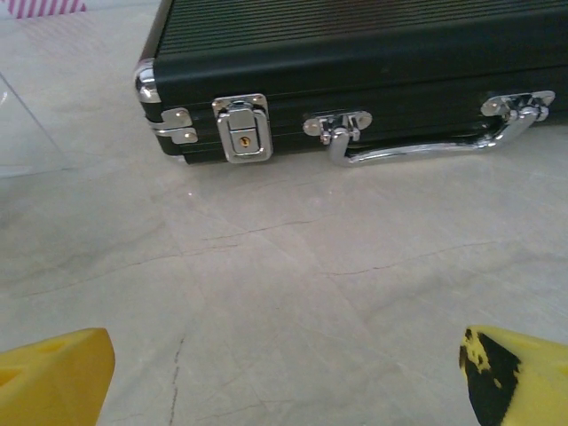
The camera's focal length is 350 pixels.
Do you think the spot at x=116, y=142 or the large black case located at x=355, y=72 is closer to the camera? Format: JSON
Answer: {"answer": "large black case located at x=355, y=72"}
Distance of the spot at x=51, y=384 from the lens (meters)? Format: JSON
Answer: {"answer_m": 0.071}
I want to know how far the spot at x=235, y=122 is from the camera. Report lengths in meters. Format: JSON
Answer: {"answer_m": 0.178}
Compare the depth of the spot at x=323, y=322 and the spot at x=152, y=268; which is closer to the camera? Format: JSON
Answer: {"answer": "spot at x=323, y=322"}
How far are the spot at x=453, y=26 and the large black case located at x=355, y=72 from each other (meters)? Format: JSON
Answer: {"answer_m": 0.052}
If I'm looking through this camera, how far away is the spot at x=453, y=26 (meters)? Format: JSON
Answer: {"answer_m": 0.167}
